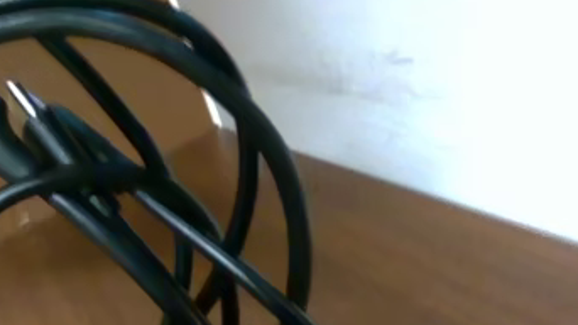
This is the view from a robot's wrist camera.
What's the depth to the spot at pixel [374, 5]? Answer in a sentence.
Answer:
The spot at pixel [374, 5] lies at roughly 633mm from the camera.
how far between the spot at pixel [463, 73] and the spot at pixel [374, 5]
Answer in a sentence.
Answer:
Taking depth into account, the spot at pixel [463, 73] and the spot at pixel [374, 5] are 125mm apart.
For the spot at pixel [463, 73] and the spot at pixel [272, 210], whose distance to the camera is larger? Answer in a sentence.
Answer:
When the spot at pixel [463, 73] and the spot at pixel [272, 210] are compared by camera distance, the farther is the spot at pixel [272, 210].
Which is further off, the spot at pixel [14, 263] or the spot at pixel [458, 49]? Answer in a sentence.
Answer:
Comparing the spot at pixel [14, 263] with the spot at pixel [458, 49], the object at greater depth is the spot at pixel [14, 263].
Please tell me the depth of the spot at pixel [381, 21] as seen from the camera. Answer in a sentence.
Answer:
The range from the camera to the spot at pixel [381, 21] is 636mm.
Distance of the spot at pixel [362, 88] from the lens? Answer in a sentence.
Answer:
Seen from the camera, the spot at pixel [362, 88] lies at a depth of 716mm.
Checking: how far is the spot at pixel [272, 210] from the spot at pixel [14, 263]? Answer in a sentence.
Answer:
Measured in 3D, the distance from the spot at pixel [272, 210] to the spot at pixel [14, 263] is 427mm.
